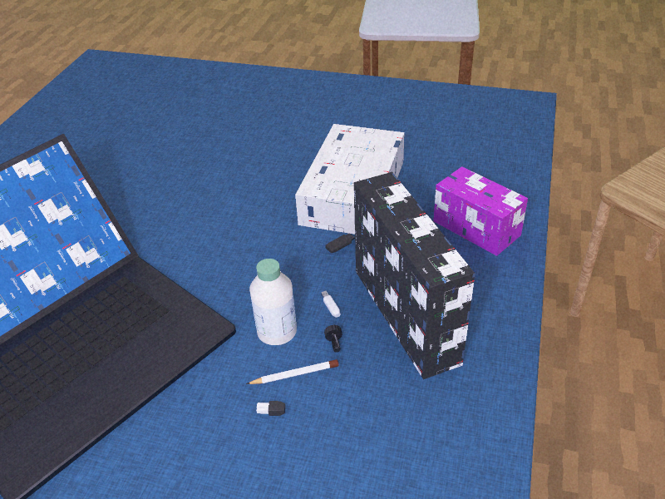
Q: Looking at this photo, is the bottle seen at <273, 303> or the plug seen at <339, 243> farther from where the picture was taken?
A: The plug.
Q: What's the depth of point <27, 315> in this frame?
A: Roughly 38.7 inches.
Q: What depth would a depth sensor at the camera report for the pencil seen at <296, 372>?
A: Roughly 35.7 inches.
Q: In this image, which is closer: point <263, 179> or the laptop seen at <79, 319>?
A: The laptop seen at <79, 319>.
Q: Is point <347, 74> less than 100 inches away from where the picture was taken? Answer yes or no.
A: Yes.
Q: Checking: how far is point <120, 158> from my camera right now?
A: Roughly 51.8 inches.
Q: Is point <303, 165> further back in the scene than point <461, 193>? Answer yes or no.
A: Yes.
Q: Estimate how far from the lens point <302, 219> is.
A: Roughly 44.6 inches.
